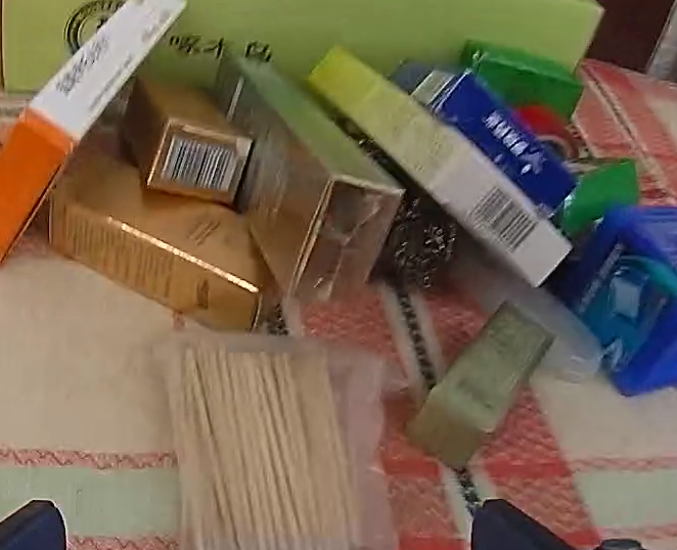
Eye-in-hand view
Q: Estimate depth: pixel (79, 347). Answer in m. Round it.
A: 0.23 m.
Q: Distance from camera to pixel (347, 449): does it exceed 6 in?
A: Yes.
